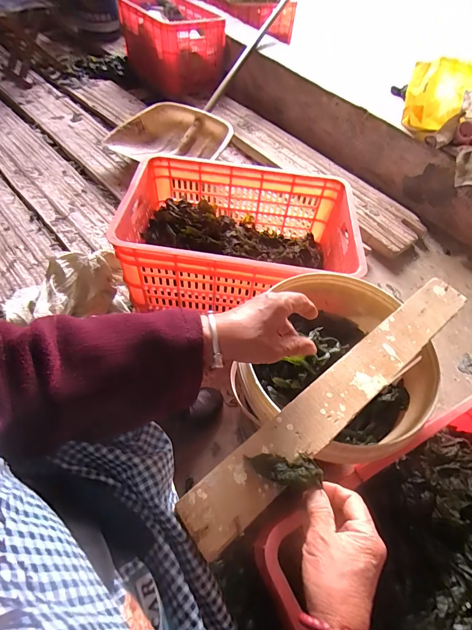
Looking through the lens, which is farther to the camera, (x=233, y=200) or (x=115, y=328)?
(x=233, y=200)

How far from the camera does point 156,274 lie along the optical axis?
2.376 ft

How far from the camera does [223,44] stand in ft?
5.35

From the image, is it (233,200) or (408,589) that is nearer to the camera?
(408,589)

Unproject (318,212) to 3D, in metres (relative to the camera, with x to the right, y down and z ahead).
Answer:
(0.239, -0.297, 0.940)

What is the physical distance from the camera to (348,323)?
673mm

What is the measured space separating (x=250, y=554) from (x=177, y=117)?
5.204 ft

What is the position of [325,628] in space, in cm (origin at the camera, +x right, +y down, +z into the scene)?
(6.7, 23.5, 24.2)

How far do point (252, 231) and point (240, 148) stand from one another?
69.5 cm

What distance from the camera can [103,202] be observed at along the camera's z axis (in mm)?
1219

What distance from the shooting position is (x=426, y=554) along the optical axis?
51.8cm

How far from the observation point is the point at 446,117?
3.947 feet

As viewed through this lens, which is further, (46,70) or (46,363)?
(46,70)

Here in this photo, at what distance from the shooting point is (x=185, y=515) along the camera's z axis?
0.33 meters

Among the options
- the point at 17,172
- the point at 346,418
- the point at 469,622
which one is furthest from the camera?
the point at 17,172

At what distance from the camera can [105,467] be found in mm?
340

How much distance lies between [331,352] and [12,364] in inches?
17.26

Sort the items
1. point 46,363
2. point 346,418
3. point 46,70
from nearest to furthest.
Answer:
point 46,363
point 346,418
point 46,70

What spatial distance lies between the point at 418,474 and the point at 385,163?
4.083ft

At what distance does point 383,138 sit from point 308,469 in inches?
57.30

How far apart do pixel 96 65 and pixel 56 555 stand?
2.37 meters

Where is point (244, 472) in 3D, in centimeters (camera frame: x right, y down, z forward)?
(1.0, 17.4, 35.7)

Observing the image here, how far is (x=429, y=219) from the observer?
4.375ft
